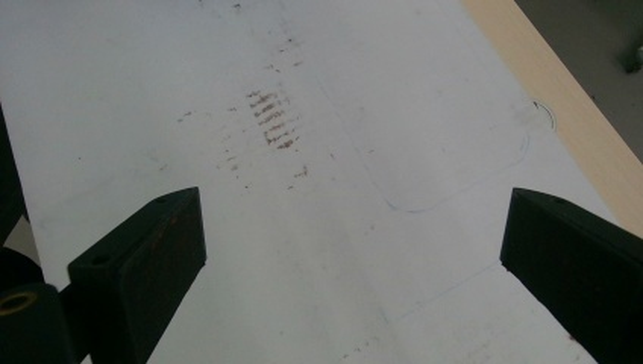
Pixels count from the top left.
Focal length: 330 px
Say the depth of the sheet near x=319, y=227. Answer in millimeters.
306 millimeters.
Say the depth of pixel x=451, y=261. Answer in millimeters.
304 millimeters.
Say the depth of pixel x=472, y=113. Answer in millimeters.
350 millimeters.
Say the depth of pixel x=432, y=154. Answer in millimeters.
333 millimeters.
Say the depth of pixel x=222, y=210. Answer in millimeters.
306 millimeters.
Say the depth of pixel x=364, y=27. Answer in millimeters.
375 millimeters.
